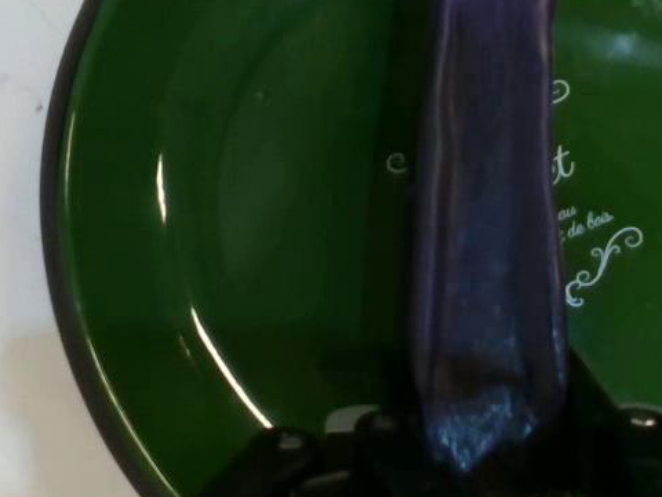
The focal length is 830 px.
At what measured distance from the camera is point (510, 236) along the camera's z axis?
167mm

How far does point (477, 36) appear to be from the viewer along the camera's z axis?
0.18 meters

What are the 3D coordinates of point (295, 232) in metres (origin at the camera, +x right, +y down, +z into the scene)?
(-0.009, -0.004, 0.218)

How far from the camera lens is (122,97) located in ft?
0.67

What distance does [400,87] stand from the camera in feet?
0.73

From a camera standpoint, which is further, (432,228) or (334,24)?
(334,24)

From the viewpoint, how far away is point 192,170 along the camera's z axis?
215 mm

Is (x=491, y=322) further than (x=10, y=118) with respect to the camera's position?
No

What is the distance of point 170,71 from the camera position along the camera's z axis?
0.693 ft

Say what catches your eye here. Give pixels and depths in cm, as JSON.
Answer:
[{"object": "green plate", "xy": [229, 221], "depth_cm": 21.7}, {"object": "eggplant", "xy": [493, 235], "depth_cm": 16.7}]

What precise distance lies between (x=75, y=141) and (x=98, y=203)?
0.02 m

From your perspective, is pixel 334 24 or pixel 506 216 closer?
pixel 506 216

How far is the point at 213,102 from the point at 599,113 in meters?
0.10

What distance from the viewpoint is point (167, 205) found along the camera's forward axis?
213 mm

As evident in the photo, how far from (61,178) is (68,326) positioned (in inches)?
1.36

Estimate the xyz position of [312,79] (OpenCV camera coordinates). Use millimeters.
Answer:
(-5, -45, 222)

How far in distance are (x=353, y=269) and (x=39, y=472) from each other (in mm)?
96

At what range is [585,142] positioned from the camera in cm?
22.3
